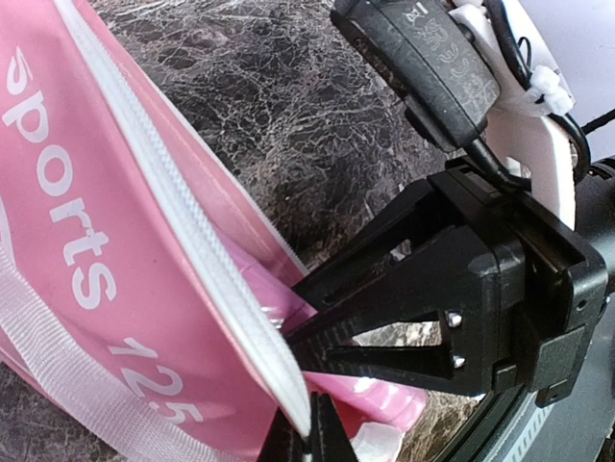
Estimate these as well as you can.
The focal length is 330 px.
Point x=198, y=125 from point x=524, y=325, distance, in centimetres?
Best guess: 15.6 centimetres.

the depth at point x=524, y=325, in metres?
Maybe 0.078 metres.

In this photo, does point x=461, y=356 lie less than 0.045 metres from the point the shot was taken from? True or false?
False

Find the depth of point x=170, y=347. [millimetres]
Somewhere near 113 millimetres.

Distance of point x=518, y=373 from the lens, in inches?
I'd say 3.4 inches.

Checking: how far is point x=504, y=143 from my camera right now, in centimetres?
Its depth is about 9.9 centimetres.

